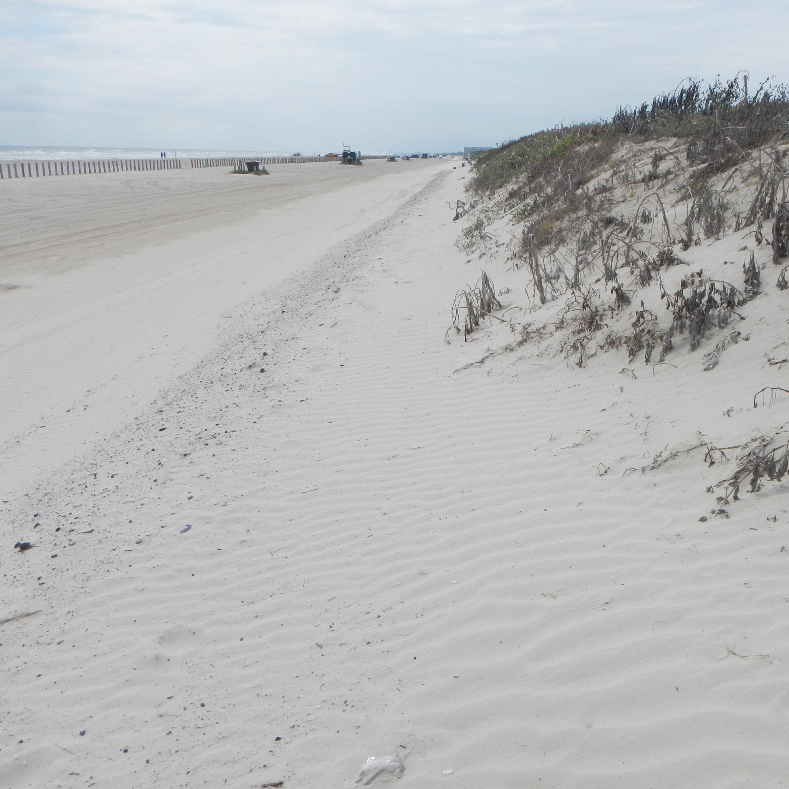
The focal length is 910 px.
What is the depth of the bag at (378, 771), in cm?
234.8
